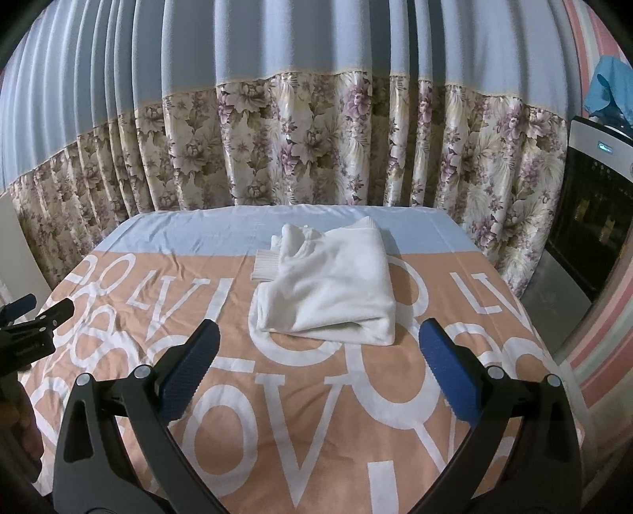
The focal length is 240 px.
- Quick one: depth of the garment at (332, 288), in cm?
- 32.0 cm
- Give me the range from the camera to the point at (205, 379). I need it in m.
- 0.249 m
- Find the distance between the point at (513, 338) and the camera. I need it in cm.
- 27.0 cm
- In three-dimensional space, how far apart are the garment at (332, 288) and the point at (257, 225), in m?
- 0.331 m
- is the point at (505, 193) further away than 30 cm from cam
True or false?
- true
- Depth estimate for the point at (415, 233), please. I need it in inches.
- 21.2 in
